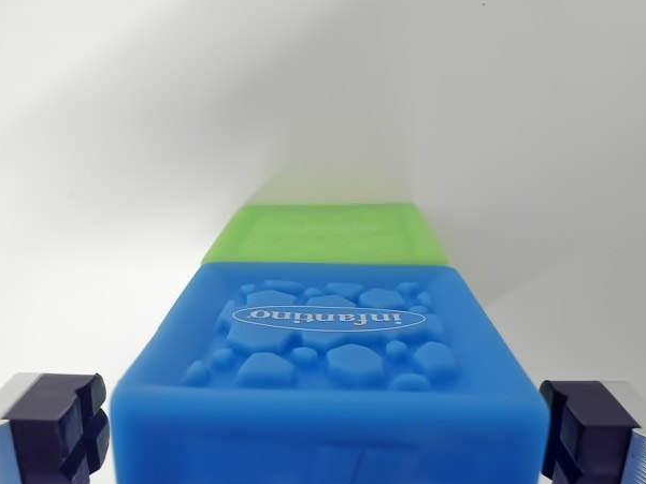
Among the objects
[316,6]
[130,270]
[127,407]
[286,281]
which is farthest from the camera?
[130,270]

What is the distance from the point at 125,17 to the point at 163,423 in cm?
12.7

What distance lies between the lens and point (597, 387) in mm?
102

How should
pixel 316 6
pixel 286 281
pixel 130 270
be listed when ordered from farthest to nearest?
pixel 130 270
pixel 316 6
pixel 286 281

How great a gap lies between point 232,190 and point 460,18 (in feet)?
0.27

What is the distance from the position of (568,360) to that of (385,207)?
82 mm

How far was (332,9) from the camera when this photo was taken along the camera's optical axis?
15.3 centimetres

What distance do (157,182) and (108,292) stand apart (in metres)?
0.04

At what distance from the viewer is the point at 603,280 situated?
17.3cm

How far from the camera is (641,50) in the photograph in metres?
0.15

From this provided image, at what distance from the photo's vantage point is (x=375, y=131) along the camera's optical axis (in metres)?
0.16

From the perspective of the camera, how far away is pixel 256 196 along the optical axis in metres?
0.17

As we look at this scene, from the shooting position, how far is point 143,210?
0.557 ft

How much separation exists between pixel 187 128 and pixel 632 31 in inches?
5.10

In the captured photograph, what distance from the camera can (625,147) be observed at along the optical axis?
161mm

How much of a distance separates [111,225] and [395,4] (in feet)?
0.35

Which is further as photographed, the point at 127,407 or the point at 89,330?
the point at 89,330

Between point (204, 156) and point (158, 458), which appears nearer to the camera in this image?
point (158, 458)

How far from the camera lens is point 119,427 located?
68 millimetres

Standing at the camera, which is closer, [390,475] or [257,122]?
[390,475]

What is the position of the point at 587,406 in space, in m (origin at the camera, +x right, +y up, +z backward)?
(0.046, -0.029, -0.095)

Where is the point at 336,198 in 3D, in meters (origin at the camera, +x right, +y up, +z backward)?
(0.004, 0.014, -0.167)

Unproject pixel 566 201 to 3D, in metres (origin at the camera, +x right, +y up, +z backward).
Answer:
(0.074, 0.012, -0.166)
